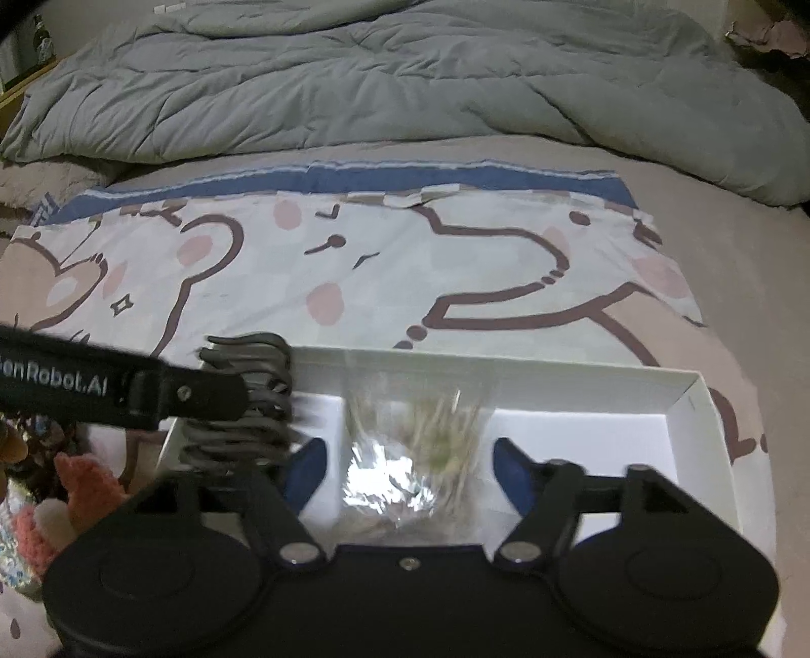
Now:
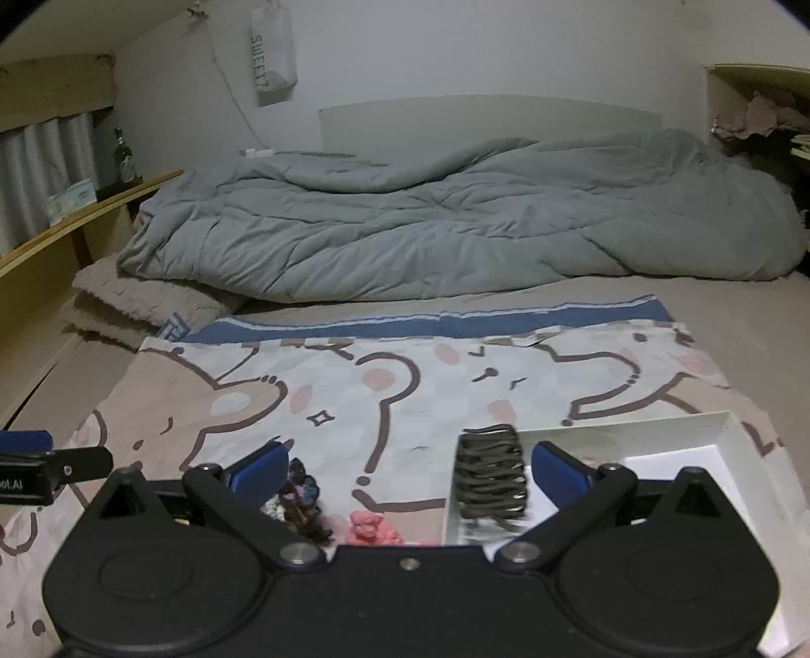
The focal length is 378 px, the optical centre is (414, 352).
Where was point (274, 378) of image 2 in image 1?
[100, 256]
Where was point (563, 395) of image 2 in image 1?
[431, 284]
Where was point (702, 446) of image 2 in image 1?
[645, 413]
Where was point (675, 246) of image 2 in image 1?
[656, 125]
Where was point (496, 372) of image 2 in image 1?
[343, 242]
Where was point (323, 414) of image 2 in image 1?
[125, 299]
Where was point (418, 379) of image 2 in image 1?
[237, 250]
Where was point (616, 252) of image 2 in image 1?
[573, 113]
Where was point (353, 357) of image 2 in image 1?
[180, 223]
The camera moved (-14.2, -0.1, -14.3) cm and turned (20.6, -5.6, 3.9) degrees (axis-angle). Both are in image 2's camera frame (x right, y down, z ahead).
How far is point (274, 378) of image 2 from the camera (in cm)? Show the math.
Same point in image 1: (100, 256)
Lens distortion: too large to triangulate
Estimated depth ≈ 52.1 cm
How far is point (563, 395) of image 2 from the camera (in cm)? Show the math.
Same point in image 1: (431, 284)
Lens distortion: too large to triangulate
Estimated depth ≈ 43.9 cm
